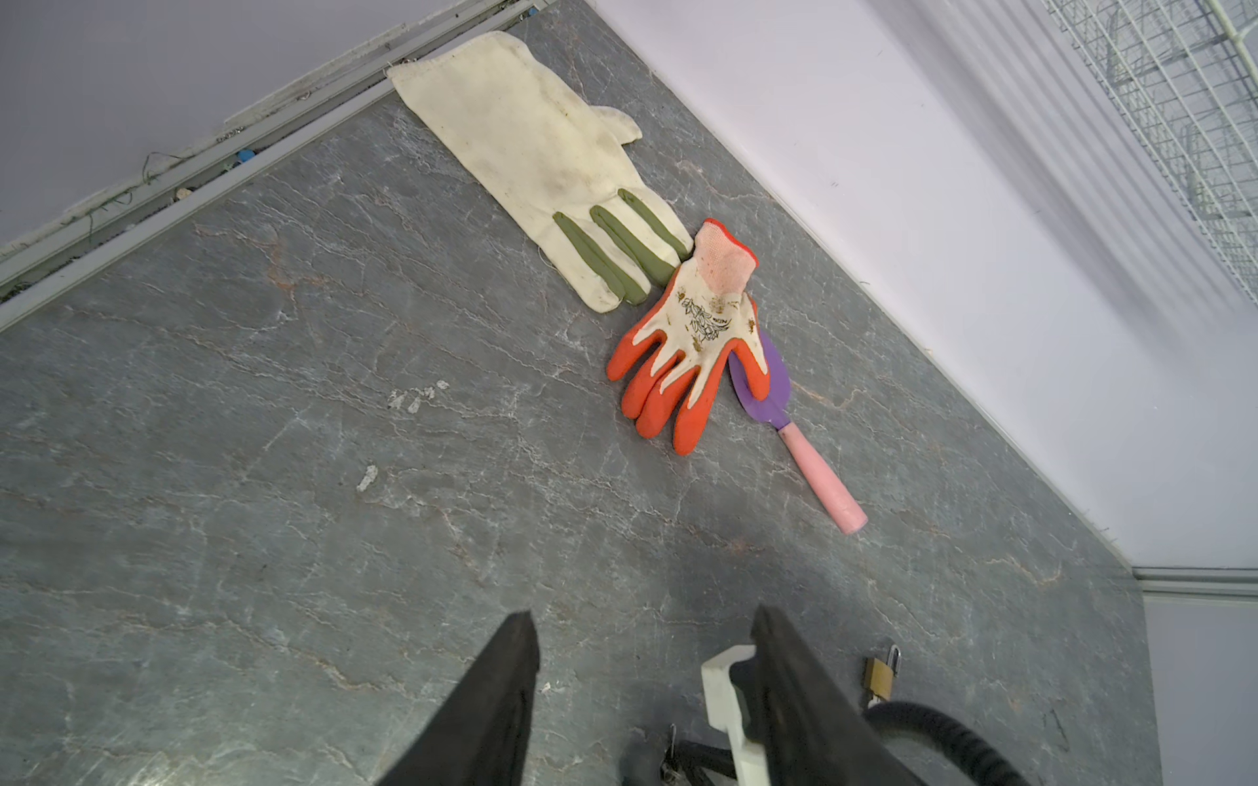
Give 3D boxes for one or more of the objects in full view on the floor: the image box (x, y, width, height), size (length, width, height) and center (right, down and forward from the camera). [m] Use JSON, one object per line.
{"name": "cream and green glove", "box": [387, 32, 306, 280], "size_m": [0.249, 0.165, 0.018], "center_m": [-0.050, -0.190, 0.389]}

